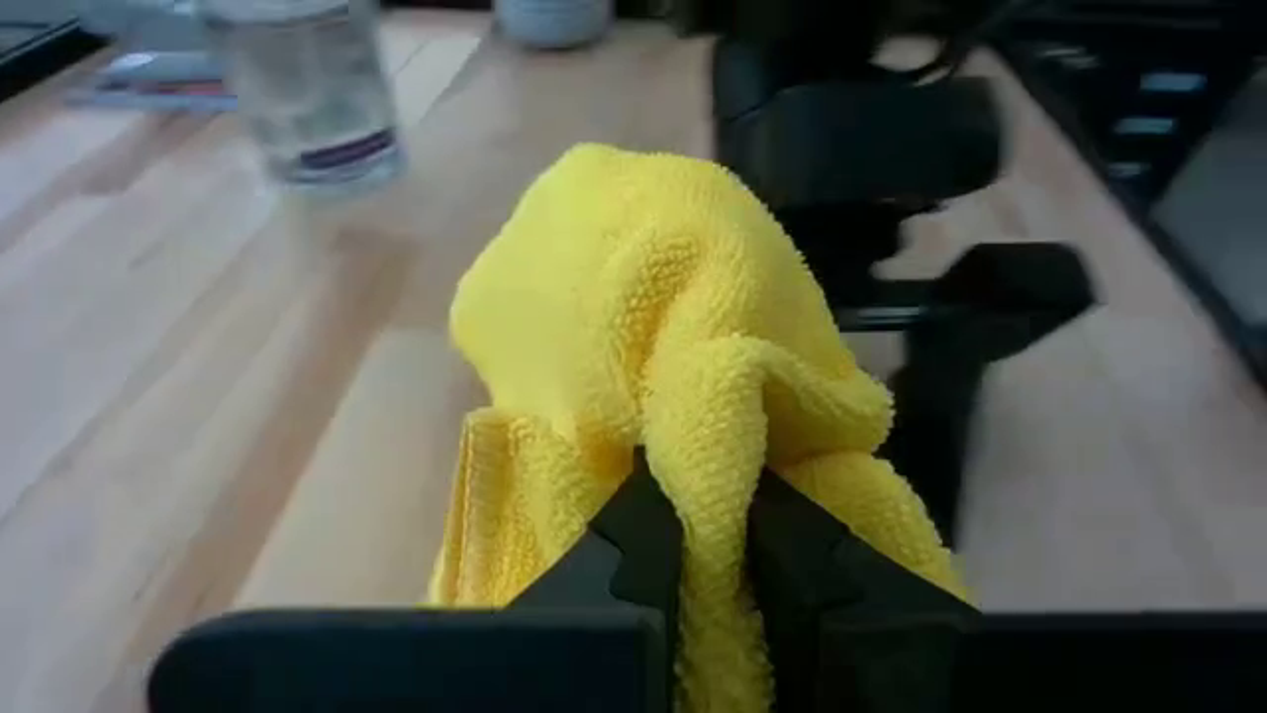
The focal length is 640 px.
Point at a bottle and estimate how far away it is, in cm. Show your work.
Pixel: (297, 46)
Edge pixels: (238, 100), (382, 74)
Size in the image = √((382 - 238)² + (100 - 74)²) = 146 px
Physical size ≈ 7.3 cm
Depth = focal length × physical size / size in the image = 640 × 7.3 / 146 = 32.0 cm
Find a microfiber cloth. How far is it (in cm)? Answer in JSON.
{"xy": [644, 327], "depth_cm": 9.6}
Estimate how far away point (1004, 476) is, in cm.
24.7
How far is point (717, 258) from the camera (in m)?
0.094
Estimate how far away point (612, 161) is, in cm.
10.9
